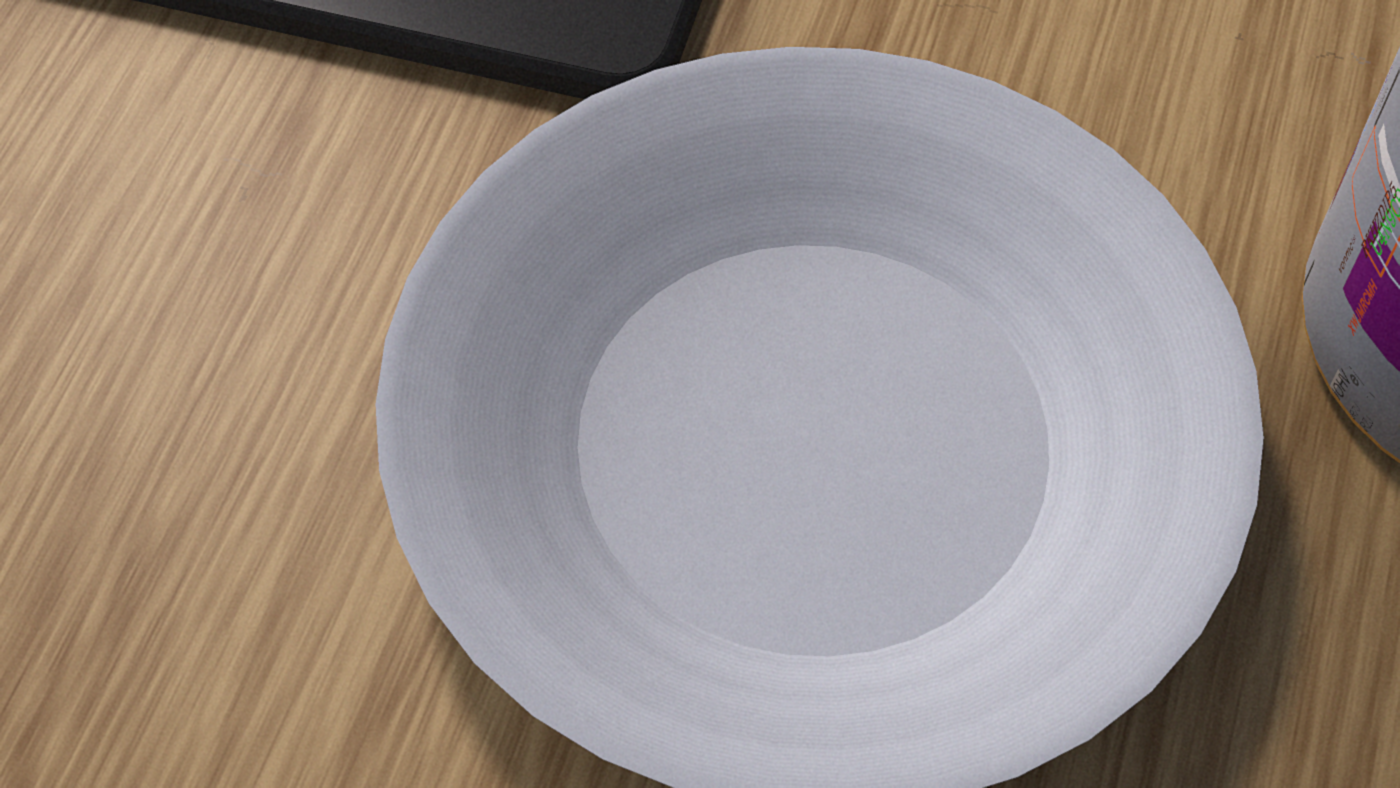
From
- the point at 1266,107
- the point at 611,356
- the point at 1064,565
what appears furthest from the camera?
the point at 1266,107

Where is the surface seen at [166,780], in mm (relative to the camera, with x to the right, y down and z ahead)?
(-82, 59, 314)

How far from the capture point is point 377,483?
1.115 feet

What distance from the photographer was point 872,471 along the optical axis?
0.336 metres

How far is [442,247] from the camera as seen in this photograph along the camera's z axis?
1.112 ft

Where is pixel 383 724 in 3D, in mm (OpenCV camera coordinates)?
(-49, 51, 318)

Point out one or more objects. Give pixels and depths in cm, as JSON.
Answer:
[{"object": "plate", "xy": [819, 426], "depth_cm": 34.0}]

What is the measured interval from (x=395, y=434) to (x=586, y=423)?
3.5 cm

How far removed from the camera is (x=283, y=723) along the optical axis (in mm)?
318

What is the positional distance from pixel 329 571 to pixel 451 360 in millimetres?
40

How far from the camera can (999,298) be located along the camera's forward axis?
13.81 inches

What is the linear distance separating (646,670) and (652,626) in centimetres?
1.1

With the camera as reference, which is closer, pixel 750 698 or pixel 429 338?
pixel 750 698

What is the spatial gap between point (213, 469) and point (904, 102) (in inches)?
5.29

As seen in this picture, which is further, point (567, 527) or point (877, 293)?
point (877, 293)

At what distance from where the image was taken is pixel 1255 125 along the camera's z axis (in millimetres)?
377

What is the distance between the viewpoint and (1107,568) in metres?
0.318

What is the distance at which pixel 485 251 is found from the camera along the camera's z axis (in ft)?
1.123
